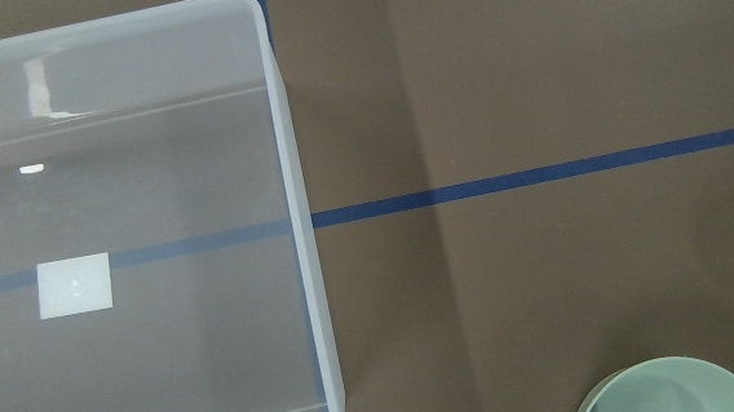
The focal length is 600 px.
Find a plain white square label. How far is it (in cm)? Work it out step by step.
Location: (73, 286)
Edge pixels: (39, 291), (110, 279)
Apparent size = sqrt((110 - 39)**2 + (291 - 279)**2) = 72 px
Actual size ~ 4.5 cm
Distance = focal length * actual size / apparent size = 600 * 4.5 / 72 = 37.5 cm
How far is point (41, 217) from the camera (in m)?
0.382
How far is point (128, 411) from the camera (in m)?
0.365
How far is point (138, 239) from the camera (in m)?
0.381
